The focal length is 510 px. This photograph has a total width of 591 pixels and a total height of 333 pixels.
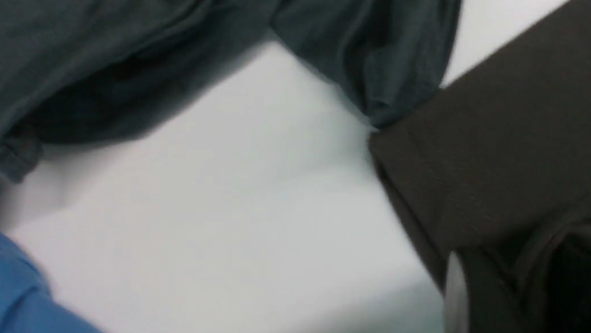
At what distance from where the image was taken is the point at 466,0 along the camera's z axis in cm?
18.9

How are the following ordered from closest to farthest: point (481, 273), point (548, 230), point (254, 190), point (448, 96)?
1. point (481, 273)
2. point (548, 230)
3. point (448, 96)
4. point (254, 190)

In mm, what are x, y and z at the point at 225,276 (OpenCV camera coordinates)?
(-27, 43, 204)

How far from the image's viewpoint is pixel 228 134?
0.21 meters

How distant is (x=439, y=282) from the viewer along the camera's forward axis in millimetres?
180

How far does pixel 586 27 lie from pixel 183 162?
15.7 cm

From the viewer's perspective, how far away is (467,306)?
9.2cm

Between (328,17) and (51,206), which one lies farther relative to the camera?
(51,206)

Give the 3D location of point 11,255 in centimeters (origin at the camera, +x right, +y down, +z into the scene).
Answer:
(-11.0, 3.4, 20.7)

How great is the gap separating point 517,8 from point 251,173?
0.12 m

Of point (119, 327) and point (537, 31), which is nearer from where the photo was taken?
point (537, 31)

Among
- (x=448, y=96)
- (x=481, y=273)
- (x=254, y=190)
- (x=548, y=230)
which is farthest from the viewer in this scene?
(x=254, y=190)

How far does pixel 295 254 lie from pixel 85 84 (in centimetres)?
9.7

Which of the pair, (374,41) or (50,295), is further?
(50,295)

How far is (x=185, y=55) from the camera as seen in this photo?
0.643 feet

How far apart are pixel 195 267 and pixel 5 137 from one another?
0.08 metres

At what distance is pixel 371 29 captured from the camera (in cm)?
18.7

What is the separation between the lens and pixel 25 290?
0.648 feet

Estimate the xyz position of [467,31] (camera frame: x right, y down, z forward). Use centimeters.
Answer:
(6.4, -5.0, 18.8)

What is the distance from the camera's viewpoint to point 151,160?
0.22 m

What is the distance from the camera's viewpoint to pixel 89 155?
22.7 centimetres
